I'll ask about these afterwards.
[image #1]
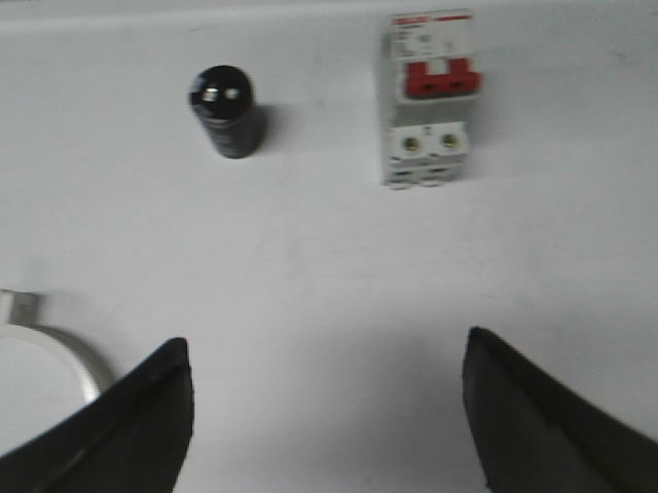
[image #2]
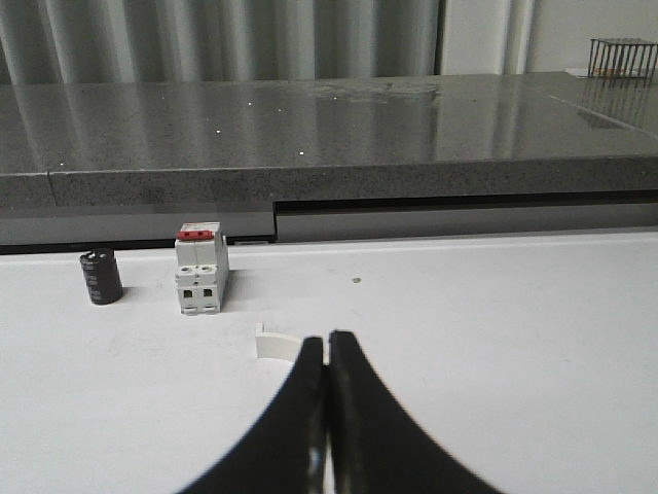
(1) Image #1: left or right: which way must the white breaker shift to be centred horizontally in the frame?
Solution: left
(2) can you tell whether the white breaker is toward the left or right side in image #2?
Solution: left
